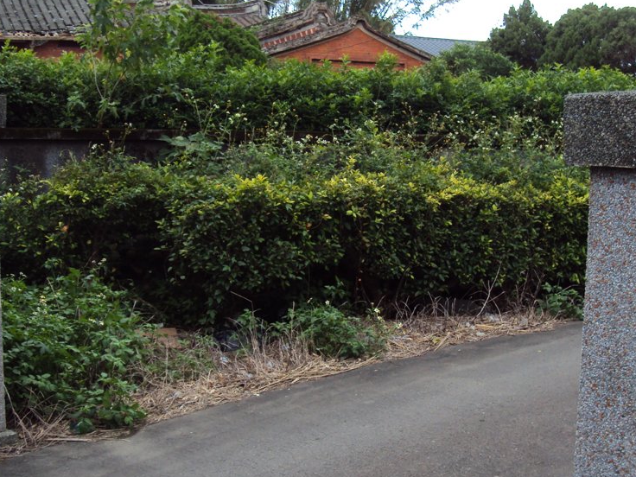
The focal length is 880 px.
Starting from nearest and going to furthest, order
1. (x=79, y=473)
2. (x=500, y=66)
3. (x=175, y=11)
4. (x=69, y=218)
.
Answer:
1. (x=79, y=473)
2. (x=69, y=218)
3. (x=175, y=11)
4. (x=500, y=66)

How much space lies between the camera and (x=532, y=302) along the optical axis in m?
7.86

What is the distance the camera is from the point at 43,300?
5.82 m

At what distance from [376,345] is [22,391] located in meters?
2.53

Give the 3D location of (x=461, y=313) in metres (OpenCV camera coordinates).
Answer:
(1.25, 0.65, 7.60)

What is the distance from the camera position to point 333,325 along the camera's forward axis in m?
6.43

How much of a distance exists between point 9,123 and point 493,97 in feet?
18.4

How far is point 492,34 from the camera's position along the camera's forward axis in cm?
3542

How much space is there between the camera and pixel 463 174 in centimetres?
831

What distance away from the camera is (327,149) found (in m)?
8.23

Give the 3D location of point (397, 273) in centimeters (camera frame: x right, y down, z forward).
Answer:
(65, 28, 710)

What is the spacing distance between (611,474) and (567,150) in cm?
100

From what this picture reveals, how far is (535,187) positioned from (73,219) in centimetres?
416

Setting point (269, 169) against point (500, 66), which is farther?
point (500, 66)

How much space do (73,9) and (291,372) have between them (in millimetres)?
18956

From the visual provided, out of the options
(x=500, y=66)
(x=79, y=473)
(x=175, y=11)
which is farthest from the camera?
(x=500, y=66)

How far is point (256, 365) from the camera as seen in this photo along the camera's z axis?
602 cm

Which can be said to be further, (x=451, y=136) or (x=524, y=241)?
(x=451, y=136)

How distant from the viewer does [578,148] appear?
104 inches

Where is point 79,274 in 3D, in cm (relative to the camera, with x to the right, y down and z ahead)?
(-172, 26, 650)

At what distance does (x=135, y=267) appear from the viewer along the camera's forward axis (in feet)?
24.2

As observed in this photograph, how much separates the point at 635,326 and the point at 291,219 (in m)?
4.30

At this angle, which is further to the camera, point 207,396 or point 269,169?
point 269,169
